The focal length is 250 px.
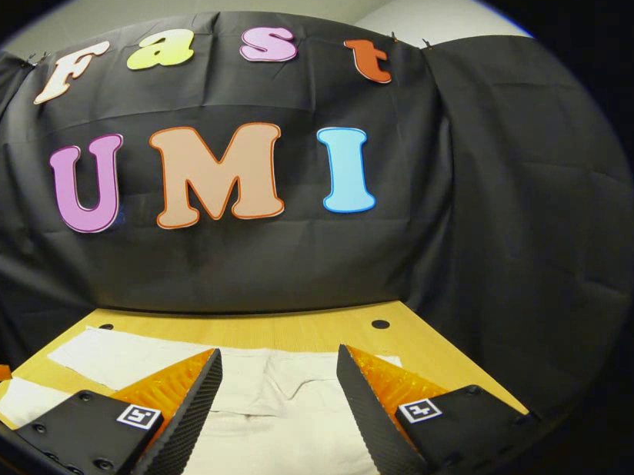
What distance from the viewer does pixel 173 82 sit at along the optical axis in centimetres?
46.3

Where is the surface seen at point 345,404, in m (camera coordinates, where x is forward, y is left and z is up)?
(0.335, -0.066, -0.327)

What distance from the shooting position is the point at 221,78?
1.671 ft

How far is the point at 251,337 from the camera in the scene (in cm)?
55.6

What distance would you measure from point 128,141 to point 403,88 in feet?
2.930

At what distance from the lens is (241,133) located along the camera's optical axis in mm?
543

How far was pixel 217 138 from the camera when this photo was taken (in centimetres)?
52.8

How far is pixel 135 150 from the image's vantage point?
1.497ft

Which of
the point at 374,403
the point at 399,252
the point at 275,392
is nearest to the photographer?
the point at 374,403

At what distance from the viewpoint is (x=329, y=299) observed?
0.718m

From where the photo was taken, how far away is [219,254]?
591mm

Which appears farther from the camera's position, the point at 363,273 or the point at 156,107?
the point at 363,273

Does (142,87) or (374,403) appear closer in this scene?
(374,403)

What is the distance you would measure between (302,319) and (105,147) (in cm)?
77.2

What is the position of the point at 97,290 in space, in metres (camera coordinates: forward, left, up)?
(0.495, 0.642, -0.175)

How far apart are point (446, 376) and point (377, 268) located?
0.420 m

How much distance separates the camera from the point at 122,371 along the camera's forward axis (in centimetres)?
32.0

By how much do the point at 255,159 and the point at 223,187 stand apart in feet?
0.367

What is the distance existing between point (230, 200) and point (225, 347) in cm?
40.5

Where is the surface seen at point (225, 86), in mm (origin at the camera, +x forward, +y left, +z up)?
(517, 224, 474)

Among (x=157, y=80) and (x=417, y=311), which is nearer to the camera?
(x=157, y=80)

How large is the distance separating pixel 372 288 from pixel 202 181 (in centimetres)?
60.4

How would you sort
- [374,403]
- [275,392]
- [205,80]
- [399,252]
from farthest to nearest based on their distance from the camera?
[399,252] > [205,80] > [275,392] > [374,403]
